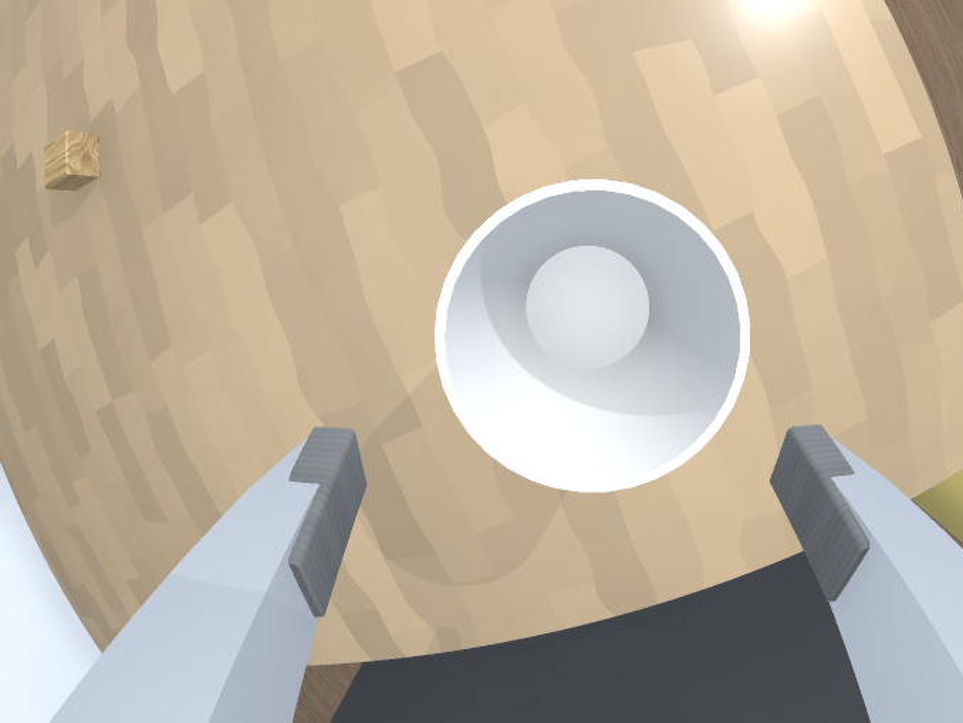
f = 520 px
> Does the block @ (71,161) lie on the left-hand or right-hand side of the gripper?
left
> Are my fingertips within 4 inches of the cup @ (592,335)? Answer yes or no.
no
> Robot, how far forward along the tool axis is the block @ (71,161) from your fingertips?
0.190 meters
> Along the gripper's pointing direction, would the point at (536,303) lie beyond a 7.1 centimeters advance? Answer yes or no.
yes
